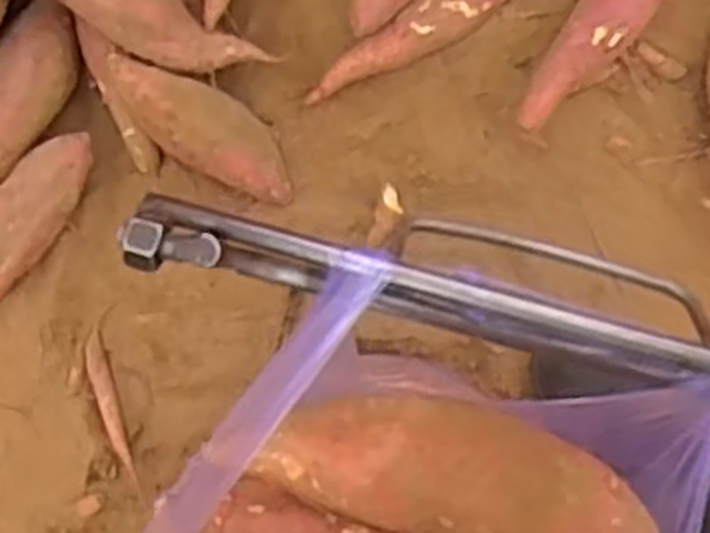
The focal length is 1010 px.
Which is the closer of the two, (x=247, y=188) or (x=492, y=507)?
(x=492, y=507)

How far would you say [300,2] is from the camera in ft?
3.275

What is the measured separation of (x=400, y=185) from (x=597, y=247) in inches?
8.11

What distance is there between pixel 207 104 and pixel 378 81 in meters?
0.169

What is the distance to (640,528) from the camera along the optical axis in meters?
0.416

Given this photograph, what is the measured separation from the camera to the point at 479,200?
3.168ft

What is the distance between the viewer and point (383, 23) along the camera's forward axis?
92.3 centimetres

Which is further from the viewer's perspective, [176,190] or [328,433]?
[176,190]

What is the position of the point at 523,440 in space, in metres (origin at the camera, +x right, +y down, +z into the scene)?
(0.066, 0.069, 0.404)

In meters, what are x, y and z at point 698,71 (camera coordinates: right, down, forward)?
(0.330, -0.188, 0.985)

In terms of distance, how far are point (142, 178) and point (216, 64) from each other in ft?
0.511

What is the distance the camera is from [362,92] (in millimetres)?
980

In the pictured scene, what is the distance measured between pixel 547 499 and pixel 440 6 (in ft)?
2.097

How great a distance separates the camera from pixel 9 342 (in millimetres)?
1006

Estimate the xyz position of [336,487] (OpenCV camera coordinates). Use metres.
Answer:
(-0.007, 0.089, 0.407)

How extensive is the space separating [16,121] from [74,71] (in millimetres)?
78

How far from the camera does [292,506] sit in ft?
1.429

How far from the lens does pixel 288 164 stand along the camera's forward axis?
98.0cm

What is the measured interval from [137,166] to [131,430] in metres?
0.267

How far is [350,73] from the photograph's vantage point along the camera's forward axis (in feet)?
3.101

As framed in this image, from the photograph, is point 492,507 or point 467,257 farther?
point 467,257
